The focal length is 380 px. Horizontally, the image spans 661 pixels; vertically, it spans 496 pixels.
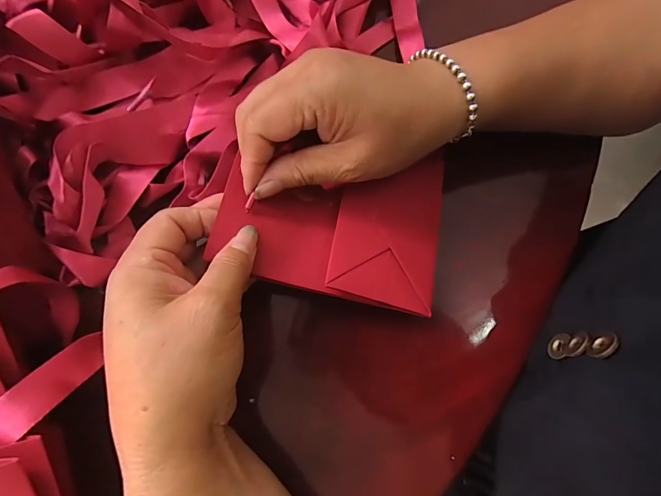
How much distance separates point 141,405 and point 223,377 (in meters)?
0.03

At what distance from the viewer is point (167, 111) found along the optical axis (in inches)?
10.55

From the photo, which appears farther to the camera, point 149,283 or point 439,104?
point 439,104

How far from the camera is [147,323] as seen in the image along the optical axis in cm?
16.3

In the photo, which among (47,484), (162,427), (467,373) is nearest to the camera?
(162,427)

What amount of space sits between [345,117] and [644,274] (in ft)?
0.53

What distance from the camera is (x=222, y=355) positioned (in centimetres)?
16.9

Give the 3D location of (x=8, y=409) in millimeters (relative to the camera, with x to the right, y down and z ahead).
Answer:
(-151, 76, 180)

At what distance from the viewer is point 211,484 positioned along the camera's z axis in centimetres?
16.2

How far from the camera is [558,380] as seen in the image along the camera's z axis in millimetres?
197

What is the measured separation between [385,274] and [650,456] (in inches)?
5.52

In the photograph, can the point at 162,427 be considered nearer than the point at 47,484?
Yes

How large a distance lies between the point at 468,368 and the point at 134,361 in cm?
19.9

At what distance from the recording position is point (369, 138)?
0.19 meters

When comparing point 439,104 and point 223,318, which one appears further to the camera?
point 439,104

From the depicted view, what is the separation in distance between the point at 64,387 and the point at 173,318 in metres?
0.08

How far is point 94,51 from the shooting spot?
0.25 meters

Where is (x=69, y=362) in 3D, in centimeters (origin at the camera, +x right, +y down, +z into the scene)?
(-13.5, 5.9, 19.9)

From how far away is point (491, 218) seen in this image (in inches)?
12.69

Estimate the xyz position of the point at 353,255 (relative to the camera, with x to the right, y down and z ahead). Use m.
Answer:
(0.014, 0.004, 0.230)

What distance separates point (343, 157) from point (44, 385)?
18.8cm

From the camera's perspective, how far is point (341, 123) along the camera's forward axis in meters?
0.19

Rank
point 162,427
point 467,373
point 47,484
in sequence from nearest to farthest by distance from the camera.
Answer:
point 162,427, point 47,484, point 467,373
